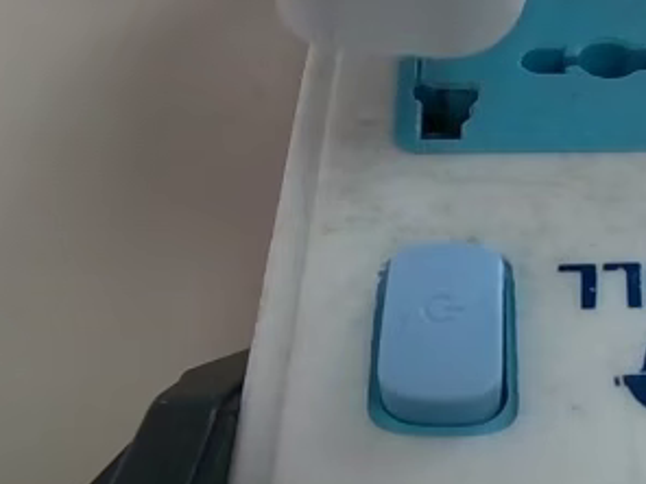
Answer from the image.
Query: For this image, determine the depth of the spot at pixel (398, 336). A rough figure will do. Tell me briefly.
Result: I'd say 74 mm.
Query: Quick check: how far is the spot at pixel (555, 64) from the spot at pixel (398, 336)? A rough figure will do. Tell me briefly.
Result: It comes to 47 mm.
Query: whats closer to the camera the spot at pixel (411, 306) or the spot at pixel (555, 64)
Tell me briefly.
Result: the spot at pixel (411, 306)
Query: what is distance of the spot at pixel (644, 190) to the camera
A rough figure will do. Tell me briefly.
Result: Roughly 86 mm from the viewpoint.
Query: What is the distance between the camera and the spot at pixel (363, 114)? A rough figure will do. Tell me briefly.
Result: Roughly 100 mm from the viewpoint.
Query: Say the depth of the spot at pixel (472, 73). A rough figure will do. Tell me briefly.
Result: Approximately 102 mm.
